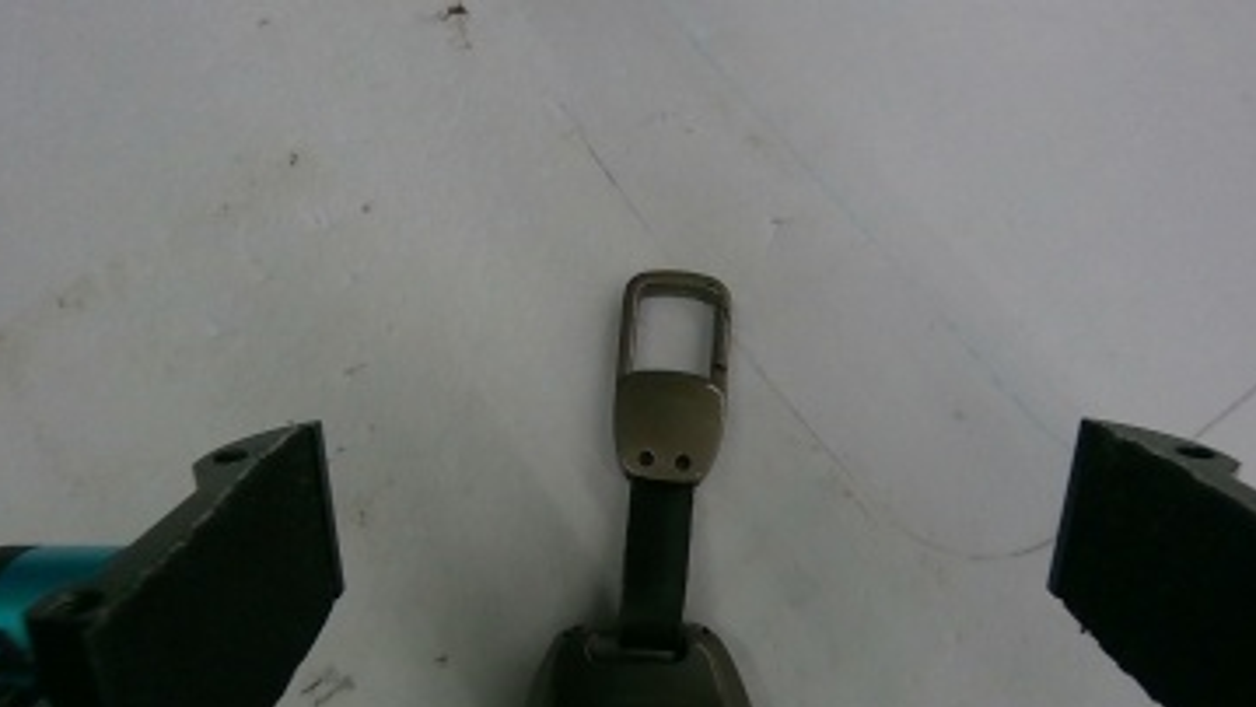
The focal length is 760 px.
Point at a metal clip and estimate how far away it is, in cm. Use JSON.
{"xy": [669, 400], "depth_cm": 13.8}
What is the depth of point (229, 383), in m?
0.149
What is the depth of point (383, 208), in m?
0.158
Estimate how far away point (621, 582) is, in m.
0.138
